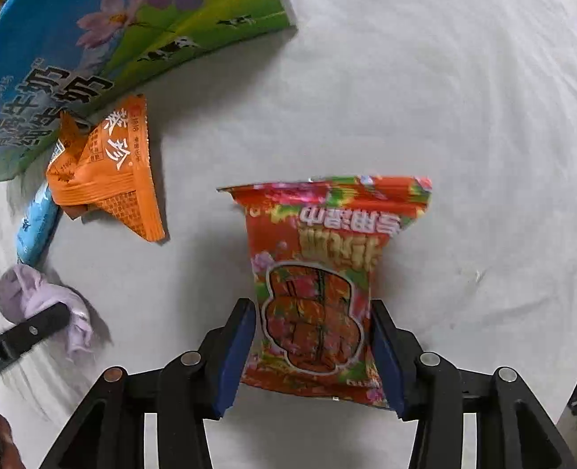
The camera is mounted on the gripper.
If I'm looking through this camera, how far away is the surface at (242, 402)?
It's roughly 14.5 cm from the lens.
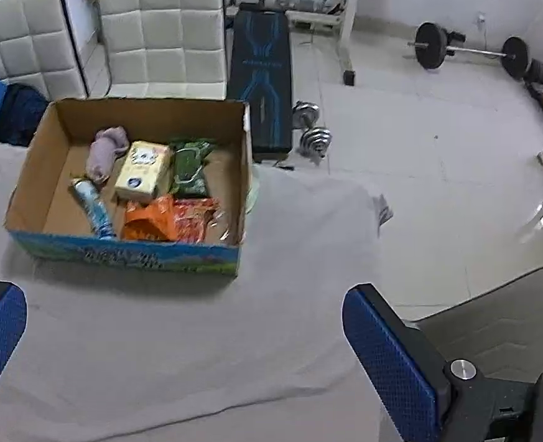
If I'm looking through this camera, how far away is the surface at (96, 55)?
It's roughly 182.8 cm from the lens.
